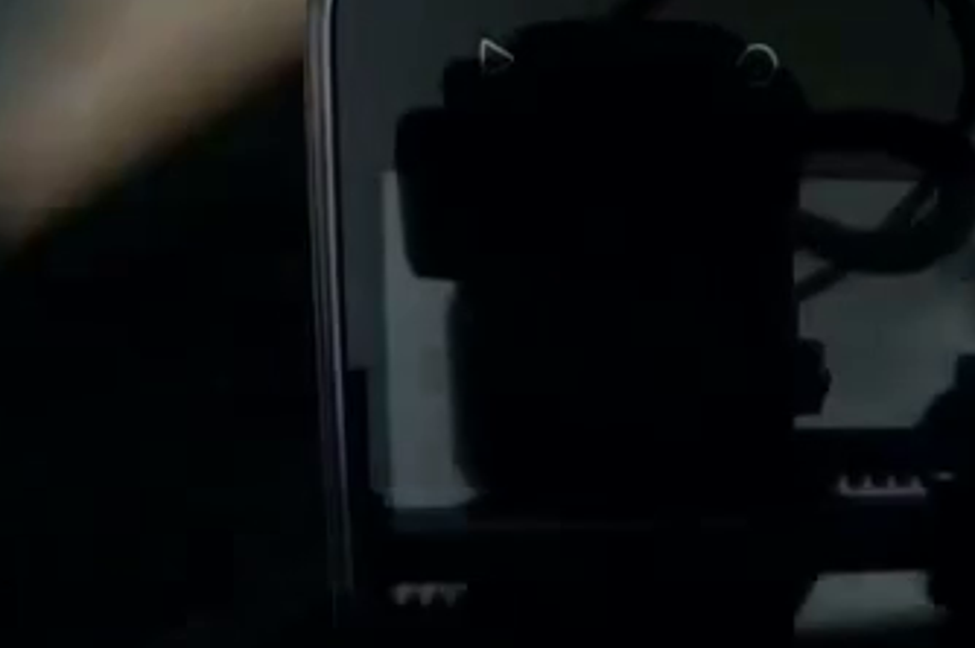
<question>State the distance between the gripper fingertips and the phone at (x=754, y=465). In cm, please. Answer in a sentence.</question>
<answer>The distance separating the phone at (x=754, y=465) from the fingertips is 2.7 cm.</answer>
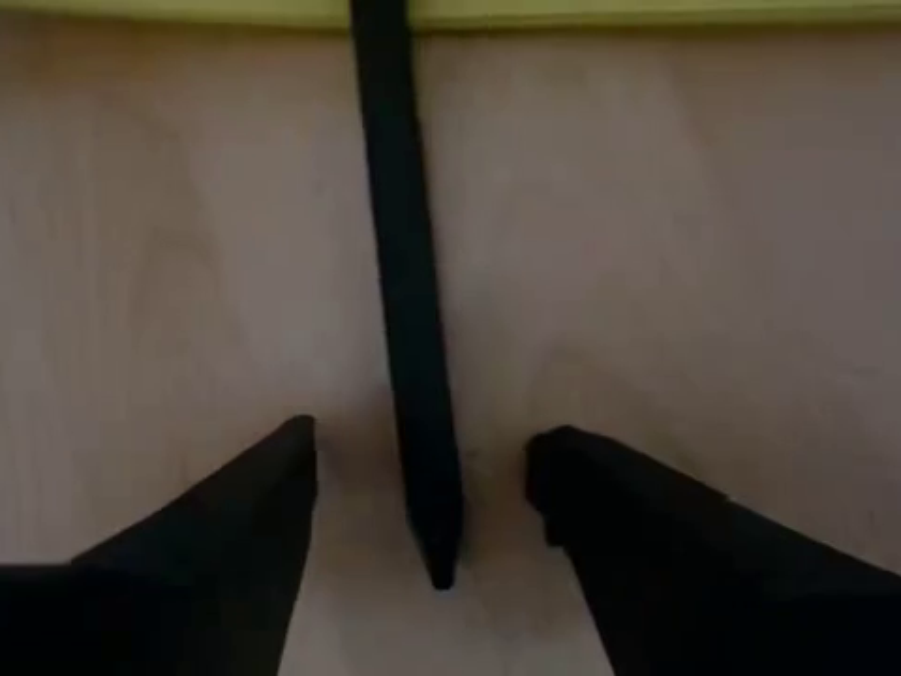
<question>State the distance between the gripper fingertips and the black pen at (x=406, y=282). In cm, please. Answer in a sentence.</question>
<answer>The distance separating the black pen at (x=406, y=282) from the fingertips is 3.0 cm.</answer>
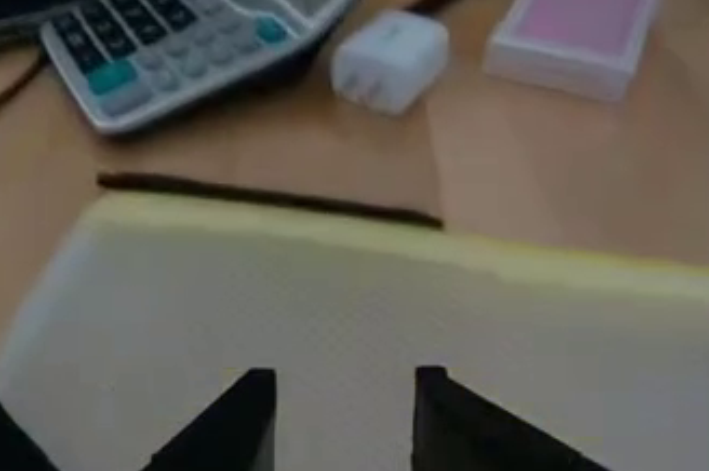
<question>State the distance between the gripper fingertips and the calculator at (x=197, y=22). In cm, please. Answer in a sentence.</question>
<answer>The distance separating the calculator at (x=197, y=22) from the fingertips is 29.4 cm.</answer>
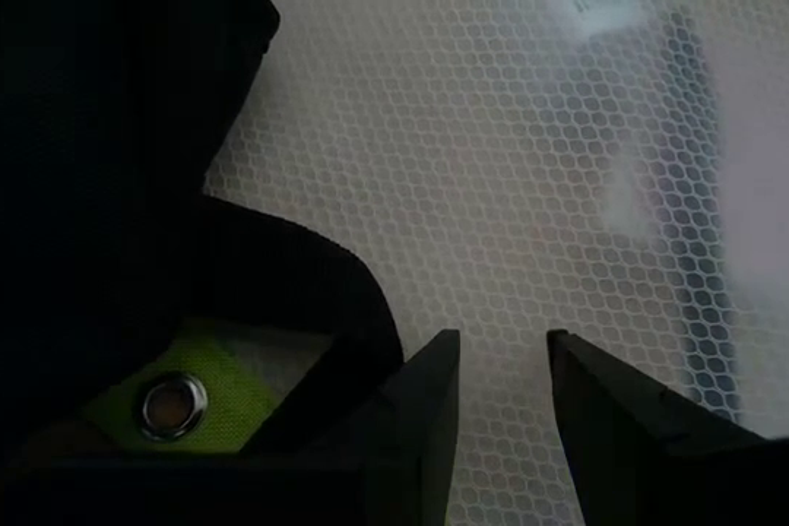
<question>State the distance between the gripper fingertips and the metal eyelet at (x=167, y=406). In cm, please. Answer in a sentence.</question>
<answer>The distance separating the metal eyelet at (x=167, y=406) from the fingertips is 7.8 cm.</answer>
